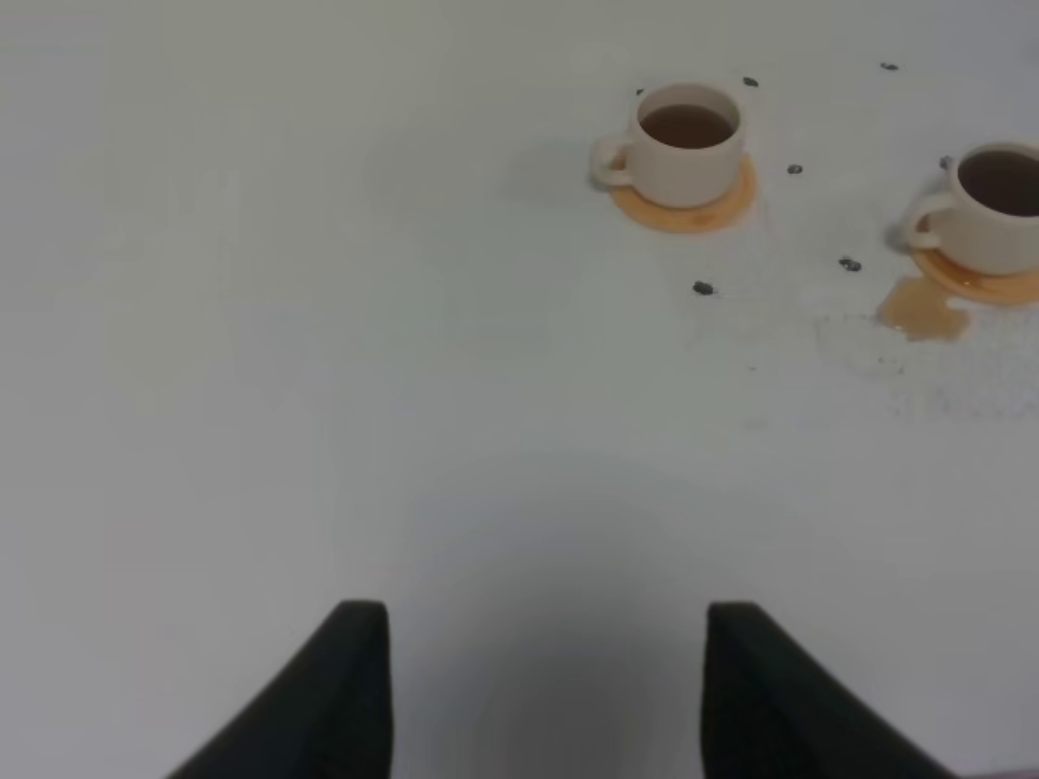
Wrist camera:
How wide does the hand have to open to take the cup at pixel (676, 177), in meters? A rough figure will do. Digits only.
0.06

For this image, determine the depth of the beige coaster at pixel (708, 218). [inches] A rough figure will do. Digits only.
19

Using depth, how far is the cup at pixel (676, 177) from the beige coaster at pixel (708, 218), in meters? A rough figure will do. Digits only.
0.03

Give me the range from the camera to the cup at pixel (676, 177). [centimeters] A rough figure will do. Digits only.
47

